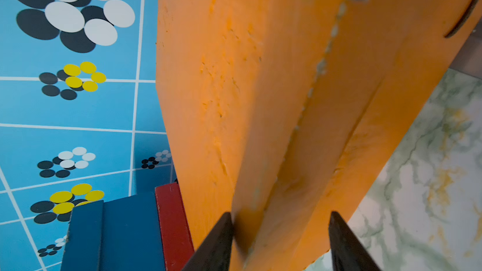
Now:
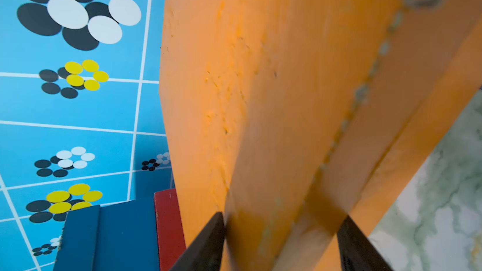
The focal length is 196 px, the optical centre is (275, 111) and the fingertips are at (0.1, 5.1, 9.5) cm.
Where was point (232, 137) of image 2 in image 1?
[226, 119]
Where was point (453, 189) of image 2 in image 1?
[412, 148]
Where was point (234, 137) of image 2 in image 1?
[227, 119]
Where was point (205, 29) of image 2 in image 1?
[195, 23]
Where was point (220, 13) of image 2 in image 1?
[212, 7]
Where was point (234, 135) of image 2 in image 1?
[227, 117]
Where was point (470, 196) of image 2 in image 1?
[424, 151]
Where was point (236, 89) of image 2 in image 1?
[228, 76]
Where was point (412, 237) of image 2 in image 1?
[383, 194]
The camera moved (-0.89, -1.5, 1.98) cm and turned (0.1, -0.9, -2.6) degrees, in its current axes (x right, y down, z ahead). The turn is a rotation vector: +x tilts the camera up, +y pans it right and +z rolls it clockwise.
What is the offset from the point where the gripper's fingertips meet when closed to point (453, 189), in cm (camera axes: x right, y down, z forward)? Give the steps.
Match in image 1: (412, 148)
Lens distortion: small
Without the rotation = (412, 148) rotated by (-0.1, 0.9, 2.6) degrees = (415, 155)
Disparity in x = 415 - 453 = -38 px
Pixels from centre = 415 - 275 = 140 px
Depth = (focal length · move right - pixels from centre · move ahead) / disparity = (196 · (-0.89) - 140 · 1.98) / (-38) = (-174.44 - 277.2) / (-38) = -451.64 / (-38) = 11.9 cm
Right of the camera ≈ 10.8 cm
Down from the camera ≈ 4.5 cm
Offset = (right, down, depth) - fingertips = (10.8, 4.5, 11.9) - (0.1, 5.1, 9.5) = (10.7, -0.6, 2.4) cm
If I closed now, would that point be between the fingertips? no
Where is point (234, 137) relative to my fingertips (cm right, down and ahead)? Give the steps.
Match in image 1: (227, 119)
Lens distortion: small, but non-square pixels can throw off triangulation
Estimated depth ≈ 8.9 cm
Right of the camera = (x - centre x) · depth / focal length = (234 - 275) · 8.9 / 196 = -1.9 cm
Down from the camera = (y - centre y) · depth / focal length = (137 - 111) · 8.9 / 196 = 1.2 cm
Offset = (right, down, depth) - fingertips = (-1.9, 1.2, 8.9) - (0.1, 5.1, 9.5) = (-2.0, -3.9, -0.6) cm
If I closed now, would that point be between the fingertips? no
